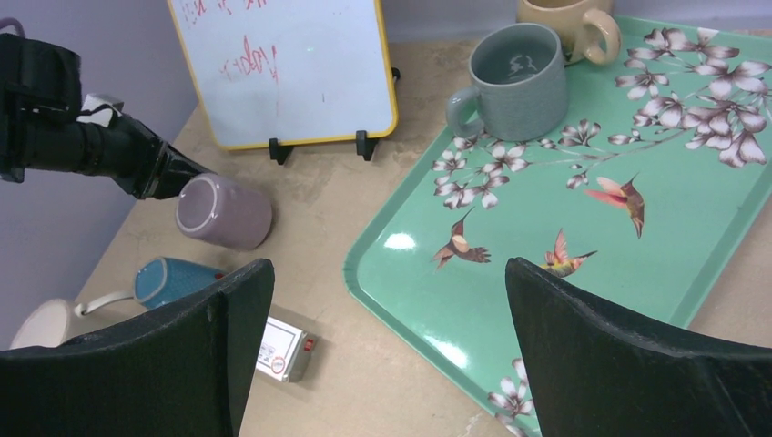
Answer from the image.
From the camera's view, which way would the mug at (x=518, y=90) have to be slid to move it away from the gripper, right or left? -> right
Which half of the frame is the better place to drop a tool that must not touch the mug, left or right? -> left
